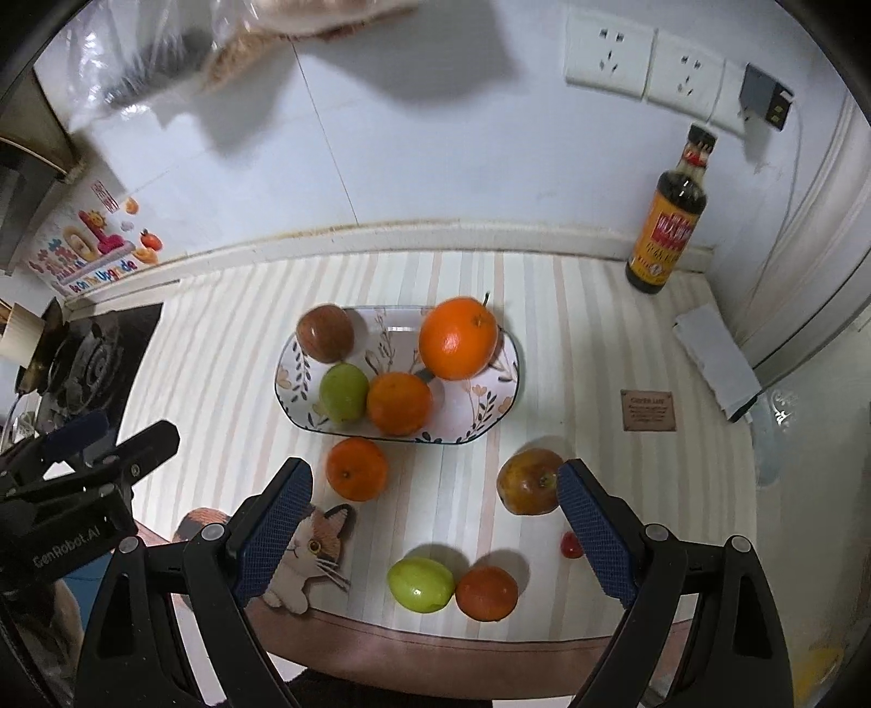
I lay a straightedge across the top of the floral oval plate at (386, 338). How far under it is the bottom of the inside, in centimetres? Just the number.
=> 2.0
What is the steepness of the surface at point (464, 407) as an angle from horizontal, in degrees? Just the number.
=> 7
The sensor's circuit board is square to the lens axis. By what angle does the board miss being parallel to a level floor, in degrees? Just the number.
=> 29
